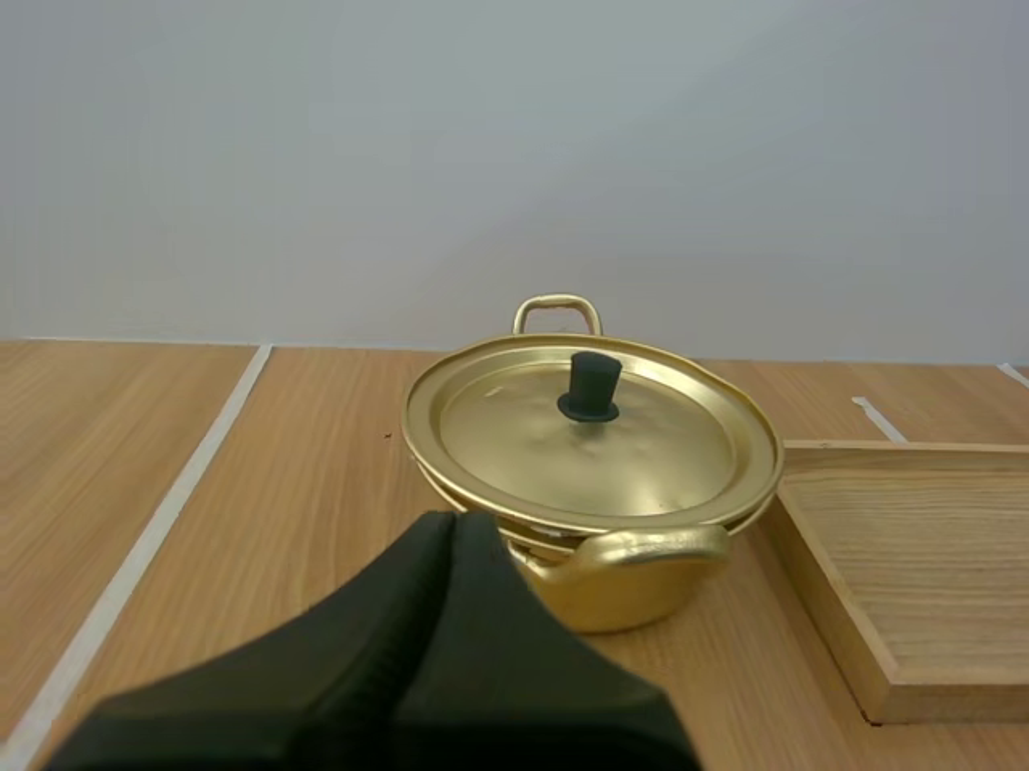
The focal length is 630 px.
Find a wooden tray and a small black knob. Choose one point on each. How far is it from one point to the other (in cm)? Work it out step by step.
Wooden tray: at (836, 595), depth ≈ 26.8 cm
Small black knob: at (590, 387), depth ≈ 27.0 cm
Difference in the image plane ≈ 13.9 cm
Depth difference = 27.0 - 26.8 = 0.2 cm
Distance = √(difference in the image plane² + depth difference²) = √(13.9² + 0.2²) = 13.9 cm
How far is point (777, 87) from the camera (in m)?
0.405
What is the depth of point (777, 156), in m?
0.428
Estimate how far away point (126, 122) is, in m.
0.395
